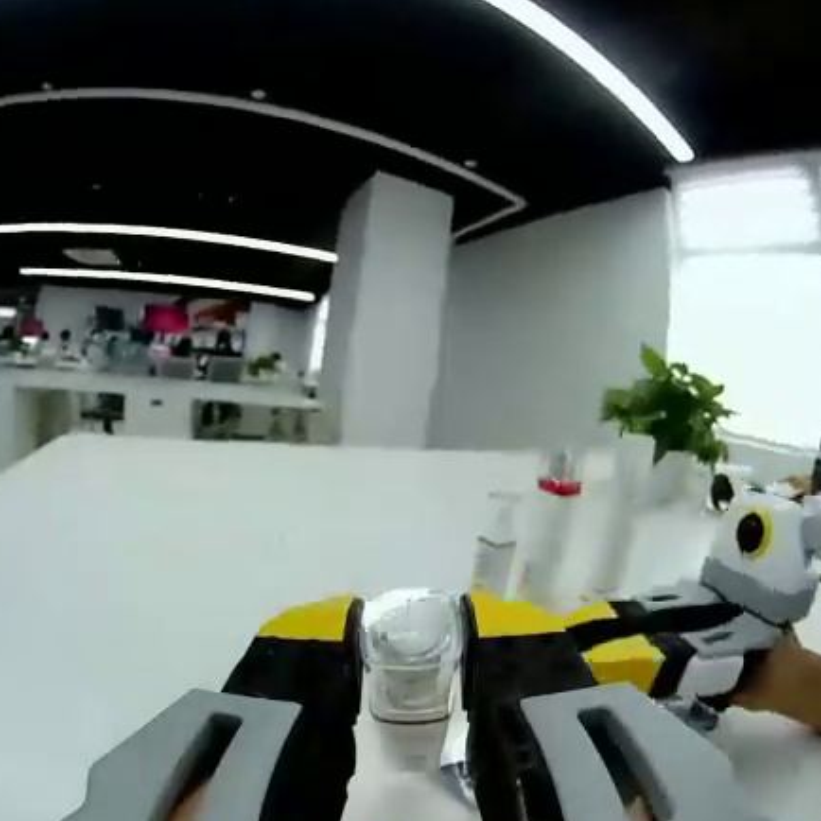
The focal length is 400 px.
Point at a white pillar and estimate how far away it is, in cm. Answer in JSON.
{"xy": [394, 229], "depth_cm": 278.8}
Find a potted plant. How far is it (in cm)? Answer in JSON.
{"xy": [672, 407], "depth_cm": 78.9}
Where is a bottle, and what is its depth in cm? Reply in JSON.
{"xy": [496, 541], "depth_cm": 32.2}
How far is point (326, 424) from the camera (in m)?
3.03
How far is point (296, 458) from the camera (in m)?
0.88
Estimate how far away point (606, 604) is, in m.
0.17
